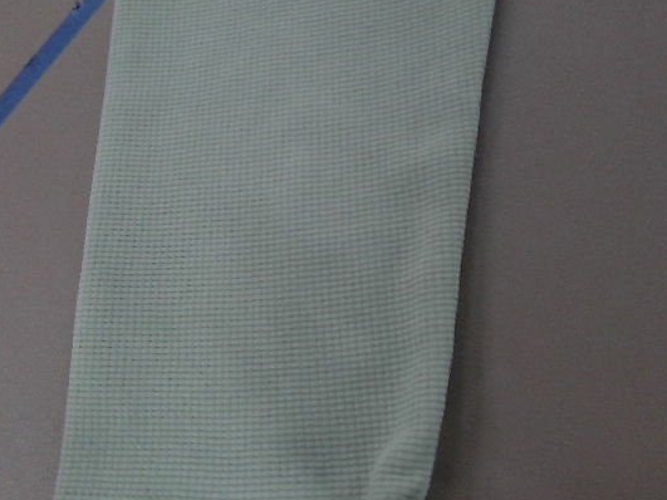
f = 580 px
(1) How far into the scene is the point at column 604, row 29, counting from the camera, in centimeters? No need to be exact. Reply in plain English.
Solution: About 18 centimeters.
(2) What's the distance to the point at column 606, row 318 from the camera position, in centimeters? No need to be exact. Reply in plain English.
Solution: About 16 centimeters.
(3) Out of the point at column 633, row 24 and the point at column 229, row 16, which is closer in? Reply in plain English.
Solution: The point at column 633, row 24, I think.
